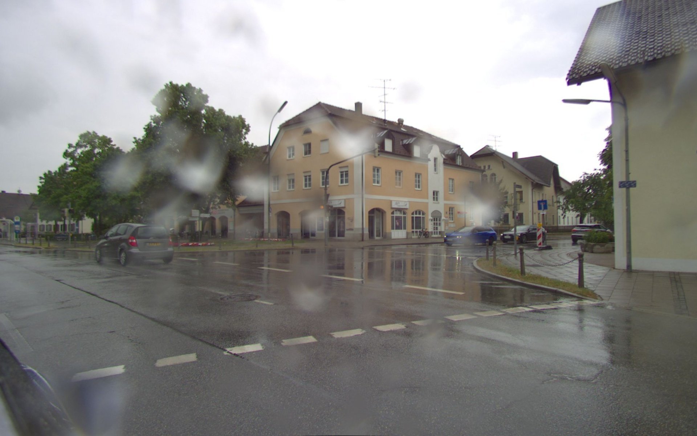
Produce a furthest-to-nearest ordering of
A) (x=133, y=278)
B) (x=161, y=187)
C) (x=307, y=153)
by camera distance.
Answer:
(x=307, y=153), (x=161, y=187), (x=133, y=278)

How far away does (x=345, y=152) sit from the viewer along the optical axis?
3247 centimetres

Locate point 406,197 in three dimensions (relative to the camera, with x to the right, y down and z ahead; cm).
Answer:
(621, -185, 3552)

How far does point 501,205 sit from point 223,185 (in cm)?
3277

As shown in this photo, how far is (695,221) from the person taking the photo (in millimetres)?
10317

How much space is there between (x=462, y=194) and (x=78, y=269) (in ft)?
124

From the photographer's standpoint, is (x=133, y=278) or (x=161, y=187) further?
(x=161, y=187)

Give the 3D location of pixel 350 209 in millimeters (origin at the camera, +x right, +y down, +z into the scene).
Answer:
(613, -593, 32021)

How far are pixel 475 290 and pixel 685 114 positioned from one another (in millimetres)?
35348

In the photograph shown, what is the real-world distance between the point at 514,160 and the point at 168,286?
6634cm

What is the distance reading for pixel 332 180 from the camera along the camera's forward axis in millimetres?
33339

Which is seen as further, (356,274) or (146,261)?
(356,274)

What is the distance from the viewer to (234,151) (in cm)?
2988

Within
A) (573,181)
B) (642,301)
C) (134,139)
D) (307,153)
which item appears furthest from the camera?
(573,181)

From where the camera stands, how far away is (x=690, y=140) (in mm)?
10395

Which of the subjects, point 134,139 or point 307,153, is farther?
point 307,153

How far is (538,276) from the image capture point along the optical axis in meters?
10.1

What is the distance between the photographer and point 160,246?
12.9 meters

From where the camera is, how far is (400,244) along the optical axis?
29.9m

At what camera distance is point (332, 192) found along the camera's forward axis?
33.2 metres

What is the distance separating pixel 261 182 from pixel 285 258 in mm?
10679

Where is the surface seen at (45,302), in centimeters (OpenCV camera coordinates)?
(-569, 159, 692)

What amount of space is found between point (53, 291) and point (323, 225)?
85.7 feet
